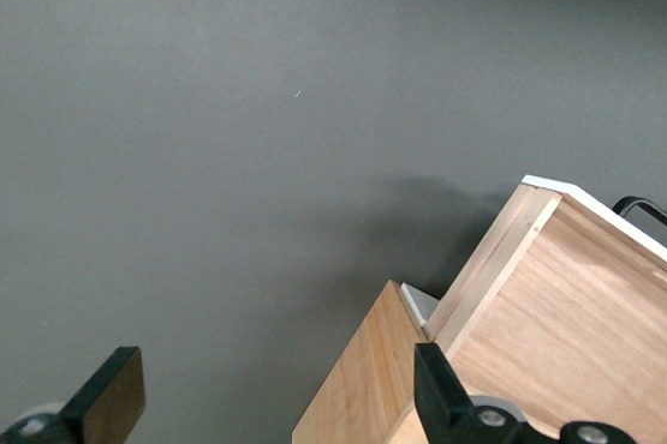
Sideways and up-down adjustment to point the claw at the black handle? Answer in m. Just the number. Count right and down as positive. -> 0.301, -0.036
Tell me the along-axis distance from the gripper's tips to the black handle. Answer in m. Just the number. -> 0.263
